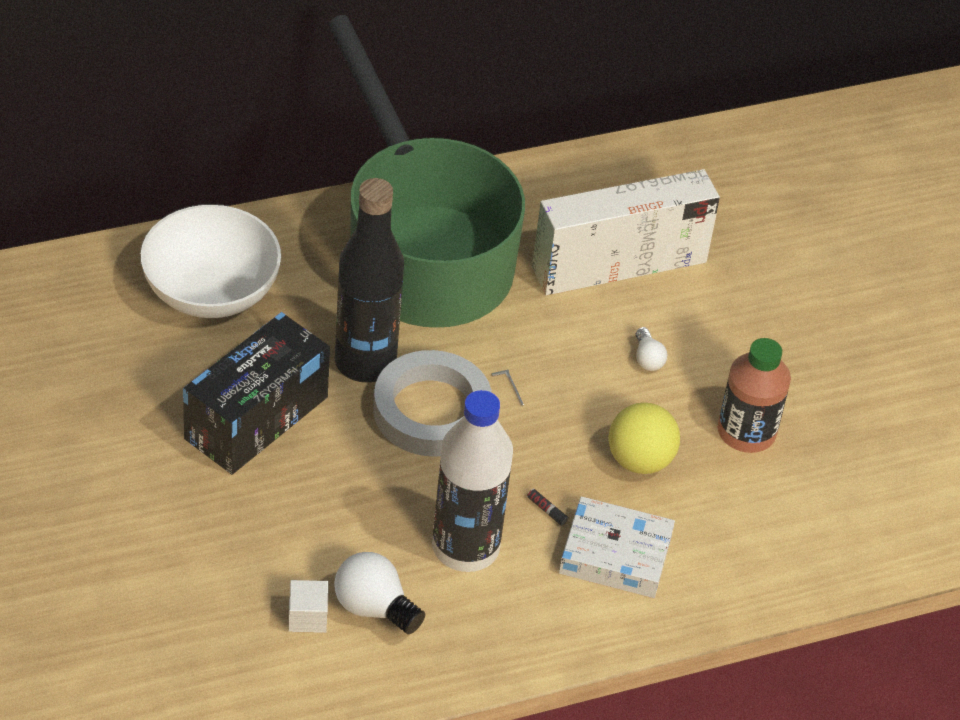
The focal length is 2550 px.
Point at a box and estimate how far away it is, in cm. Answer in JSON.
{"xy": [617, 547], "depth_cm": 230.0}
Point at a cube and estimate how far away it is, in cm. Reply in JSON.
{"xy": [308, 606], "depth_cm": 222.3}
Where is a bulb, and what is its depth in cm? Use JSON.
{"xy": [650, 351], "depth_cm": 245.6}
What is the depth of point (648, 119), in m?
2.986
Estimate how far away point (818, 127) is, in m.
2.722
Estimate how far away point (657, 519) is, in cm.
232.4
